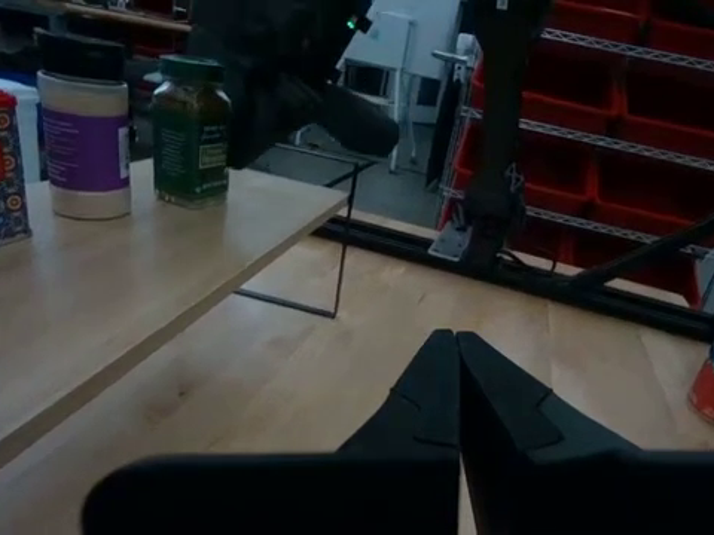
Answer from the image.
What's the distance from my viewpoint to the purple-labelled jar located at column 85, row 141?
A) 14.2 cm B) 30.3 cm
B
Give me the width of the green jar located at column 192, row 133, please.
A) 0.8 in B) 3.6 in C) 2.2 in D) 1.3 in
C
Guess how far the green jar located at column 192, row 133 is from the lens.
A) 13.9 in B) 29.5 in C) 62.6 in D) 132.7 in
A
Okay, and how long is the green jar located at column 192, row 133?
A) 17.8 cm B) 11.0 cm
B
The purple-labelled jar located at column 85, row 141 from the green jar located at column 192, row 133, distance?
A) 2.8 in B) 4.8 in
A
